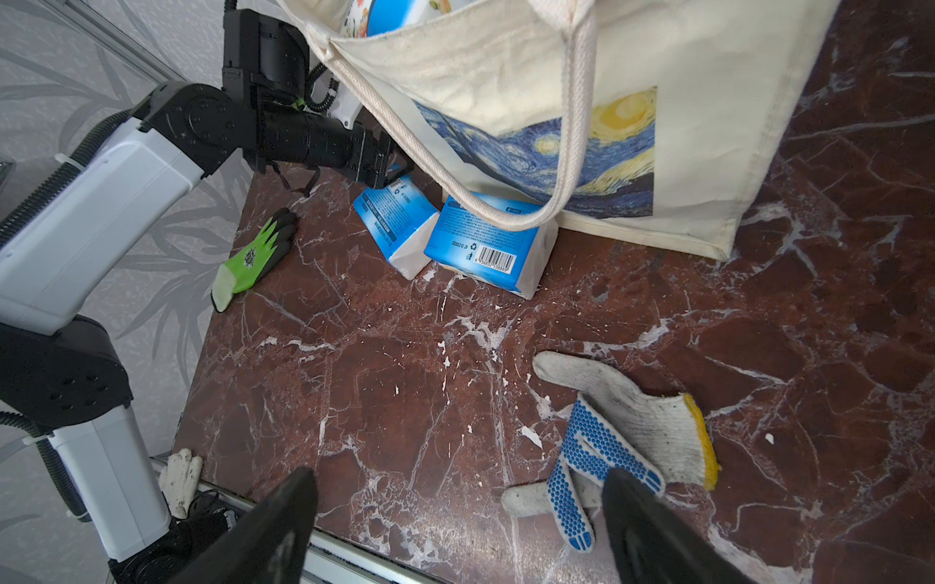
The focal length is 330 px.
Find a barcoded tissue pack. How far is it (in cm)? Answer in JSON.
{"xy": [397, 213], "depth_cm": 44.5}
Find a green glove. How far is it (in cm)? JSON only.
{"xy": [254, 260], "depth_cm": 66.4}
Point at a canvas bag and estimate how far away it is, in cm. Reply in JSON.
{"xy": [478, 83], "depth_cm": 19.9}
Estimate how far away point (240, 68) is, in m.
0.321
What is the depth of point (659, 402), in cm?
30.6
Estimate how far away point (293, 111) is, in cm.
37.3
